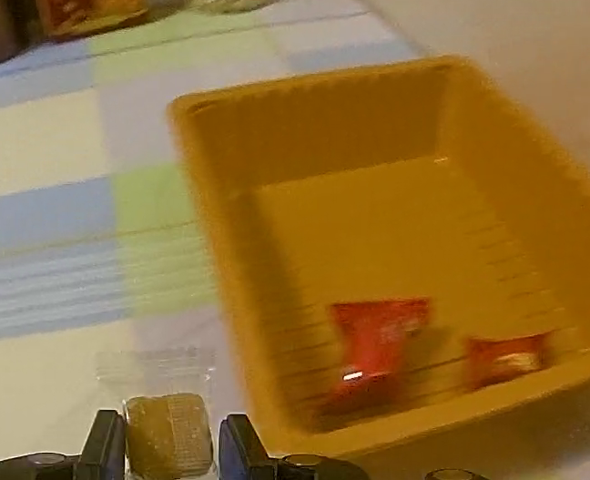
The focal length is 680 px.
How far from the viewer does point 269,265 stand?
1.306 ft

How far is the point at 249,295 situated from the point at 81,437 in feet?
0.365

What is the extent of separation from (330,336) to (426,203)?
0.435 ft

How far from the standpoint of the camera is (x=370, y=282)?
1.277 feet

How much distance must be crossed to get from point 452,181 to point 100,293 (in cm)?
24.4

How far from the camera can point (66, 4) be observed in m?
0.639

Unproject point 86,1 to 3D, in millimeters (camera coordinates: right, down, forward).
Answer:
(-206, -246, 644)

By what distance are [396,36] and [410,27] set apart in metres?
0.021

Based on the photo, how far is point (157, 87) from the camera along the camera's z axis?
0.580 m

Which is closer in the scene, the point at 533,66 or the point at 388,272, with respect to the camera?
the point at 388,272

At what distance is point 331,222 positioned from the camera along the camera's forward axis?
1.408ft

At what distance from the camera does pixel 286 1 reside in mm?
714

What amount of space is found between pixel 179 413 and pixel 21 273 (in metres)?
0.306

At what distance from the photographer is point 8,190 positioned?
0.474 m

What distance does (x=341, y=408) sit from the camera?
0.309 metres

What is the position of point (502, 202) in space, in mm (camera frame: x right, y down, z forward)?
(132, -24, 421)

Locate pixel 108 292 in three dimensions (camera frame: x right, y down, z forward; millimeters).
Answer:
(-108, 31, 388)

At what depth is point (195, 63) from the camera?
2.006ft

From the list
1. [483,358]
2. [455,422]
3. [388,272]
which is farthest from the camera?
[388,272]

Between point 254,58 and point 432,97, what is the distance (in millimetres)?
212

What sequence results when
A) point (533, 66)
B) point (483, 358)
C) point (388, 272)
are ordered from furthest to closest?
point (533, 66) → point (388, 272) → point (483, 358)

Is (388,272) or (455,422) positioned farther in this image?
(388,272)
